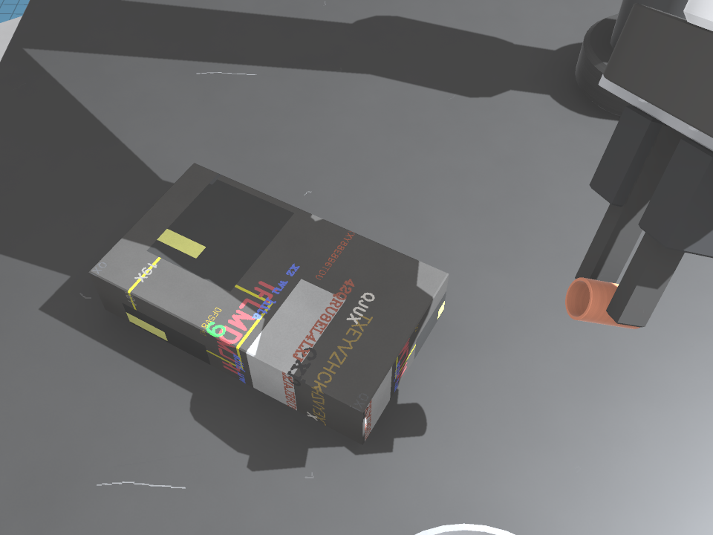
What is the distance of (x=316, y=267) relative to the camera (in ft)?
1.447

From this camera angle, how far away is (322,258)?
44.5 cm

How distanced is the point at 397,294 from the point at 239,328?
8.7cm

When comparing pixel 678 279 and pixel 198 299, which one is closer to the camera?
pixel 198 299

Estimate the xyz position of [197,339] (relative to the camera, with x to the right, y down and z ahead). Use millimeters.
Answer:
(-86, 39, 429)

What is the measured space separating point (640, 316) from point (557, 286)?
0.155m

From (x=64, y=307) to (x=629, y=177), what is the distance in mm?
328

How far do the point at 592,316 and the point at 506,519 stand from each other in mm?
124

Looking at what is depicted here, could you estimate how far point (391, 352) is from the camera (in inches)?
16.04

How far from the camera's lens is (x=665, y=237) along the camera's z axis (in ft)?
0.978

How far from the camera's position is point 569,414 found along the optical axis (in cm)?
42.8

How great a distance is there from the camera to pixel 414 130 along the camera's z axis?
0.564 meters

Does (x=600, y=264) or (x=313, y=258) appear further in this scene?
(x=313, y=258)

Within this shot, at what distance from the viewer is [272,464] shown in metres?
0.411

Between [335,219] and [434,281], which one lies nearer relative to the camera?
[434,281]

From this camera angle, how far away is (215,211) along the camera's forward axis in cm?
46.6

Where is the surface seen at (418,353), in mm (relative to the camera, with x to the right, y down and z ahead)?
(36, 49, 452)
